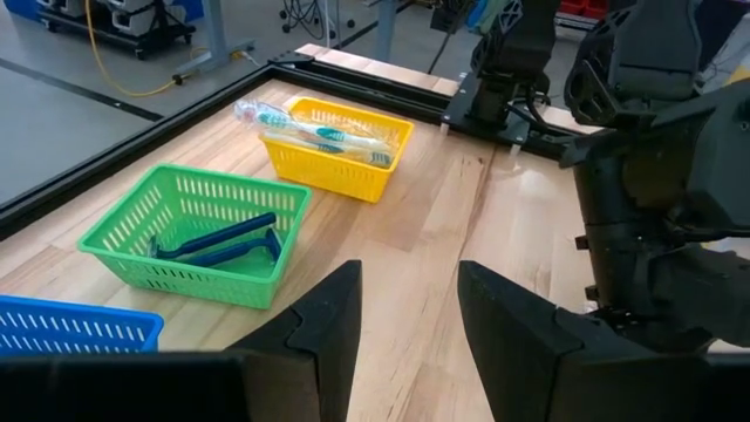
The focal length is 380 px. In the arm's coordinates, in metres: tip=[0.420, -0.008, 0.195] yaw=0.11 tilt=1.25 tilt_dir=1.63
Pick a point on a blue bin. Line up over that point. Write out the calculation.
Blue bin: at (48, 327)
Where the gripper would land: below the picture
Gap right in the picture ≈ -0.208 m
Gap up in the picture ≈ 0.076 m
Picture right, in the arm's axes = (cos(yaw), sin(yaw)) = (cos(0.11), sin(0.11)) = (0.994, 0.110)
Picture up, in the arm's axes = (-sin(yaw), cos(yaw)) = (-0.110, 0.994)
Move = gap right · picture right + gap up · picture up = -0.208 · (0.994, 0.110) + 0.076 · (-0.110, 0.994) = (-0.215, 0.053) m
Goal = tip + move = (0.420, -0.008) + (-0.215, 0.053) = (0.205, 0.045) m
Distance to move = √((-0.215)² + 0.053²) = 0.221 m
Lined up before moving (within 0.02 m)? 0.221 ≥ 0.02, so no
